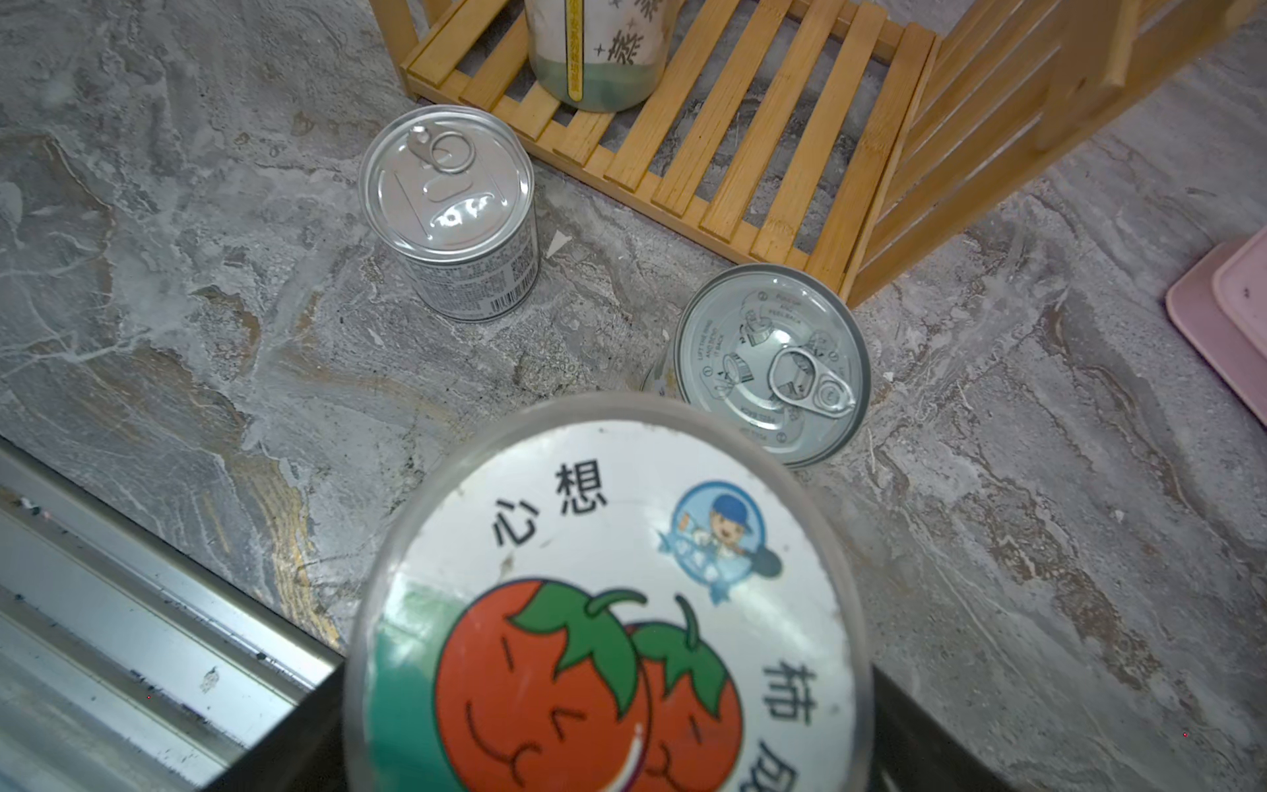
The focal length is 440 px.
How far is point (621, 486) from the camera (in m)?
0.077
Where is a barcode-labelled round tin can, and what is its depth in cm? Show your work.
Position in the image: (446, 169)
Opposite edges: (398, 252), (530, 161)
Size in the image = sqrt((530 - 398)**2 + (252 - 161)**2) = 160 px
Actual size ~ 7.1 cm
Distance = focal length * actual size / size in the image = 440 * 7.1 / 160 = 19.5 cm
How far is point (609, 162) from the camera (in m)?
0.257
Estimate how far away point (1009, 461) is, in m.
0.253
